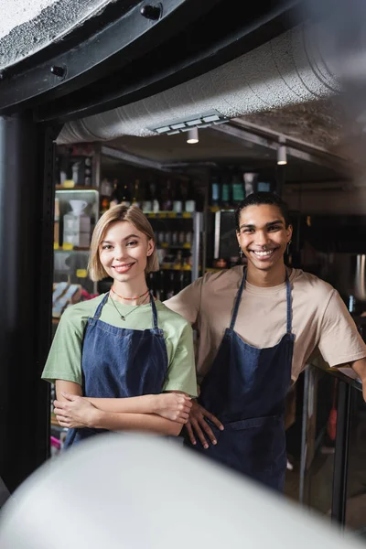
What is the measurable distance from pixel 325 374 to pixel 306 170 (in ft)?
11.5

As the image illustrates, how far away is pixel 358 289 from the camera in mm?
4324

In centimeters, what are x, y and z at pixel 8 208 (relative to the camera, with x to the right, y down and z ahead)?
(-75, -28, 209)

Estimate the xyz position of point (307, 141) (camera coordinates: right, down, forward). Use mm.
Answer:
(1012, -1079, 3957)

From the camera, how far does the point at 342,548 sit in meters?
0.35

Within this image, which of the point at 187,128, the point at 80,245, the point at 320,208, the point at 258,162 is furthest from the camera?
the point at 320,208

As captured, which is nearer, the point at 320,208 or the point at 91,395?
the point at 91,395

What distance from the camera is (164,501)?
0.42 m

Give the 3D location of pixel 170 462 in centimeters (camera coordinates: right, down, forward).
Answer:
(-1, 18, 47)

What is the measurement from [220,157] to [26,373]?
137 inches

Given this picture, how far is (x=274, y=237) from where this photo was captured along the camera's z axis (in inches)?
66.4

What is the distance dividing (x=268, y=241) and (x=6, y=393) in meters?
1.33

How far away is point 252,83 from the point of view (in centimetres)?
154

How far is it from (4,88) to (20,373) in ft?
4.02

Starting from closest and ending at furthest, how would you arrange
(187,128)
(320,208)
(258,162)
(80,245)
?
(187,128), (80,245), (258,162), (320,208)

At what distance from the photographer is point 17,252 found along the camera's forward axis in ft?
6.98

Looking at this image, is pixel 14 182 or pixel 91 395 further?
pixel 14 182

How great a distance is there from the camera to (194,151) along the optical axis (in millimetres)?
4883

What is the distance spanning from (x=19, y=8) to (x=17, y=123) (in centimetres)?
56

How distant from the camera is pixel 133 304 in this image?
1633 mm

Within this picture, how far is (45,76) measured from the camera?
1.84m

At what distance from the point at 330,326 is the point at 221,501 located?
1.35 metres

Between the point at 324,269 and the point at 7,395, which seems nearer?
the point at 7,395
